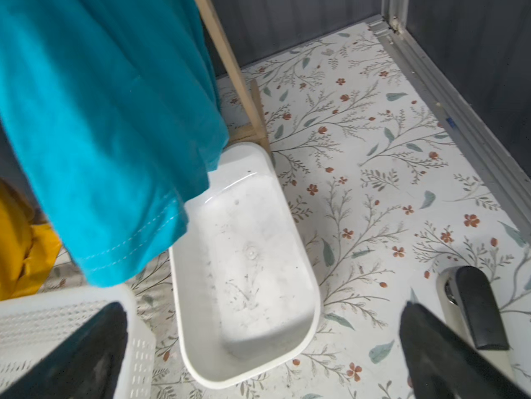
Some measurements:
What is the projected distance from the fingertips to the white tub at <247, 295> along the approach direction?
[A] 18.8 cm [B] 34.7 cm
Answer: [A]
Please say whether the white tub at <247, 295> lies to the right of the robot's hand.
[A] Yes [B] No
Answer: [B]
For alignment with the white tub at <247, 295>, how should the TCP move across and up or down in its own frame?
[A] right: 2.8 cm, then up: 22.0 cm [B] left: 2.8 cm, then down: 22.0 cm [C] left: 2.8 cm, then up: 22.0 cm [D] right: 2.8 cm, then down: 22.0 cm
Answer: [B]
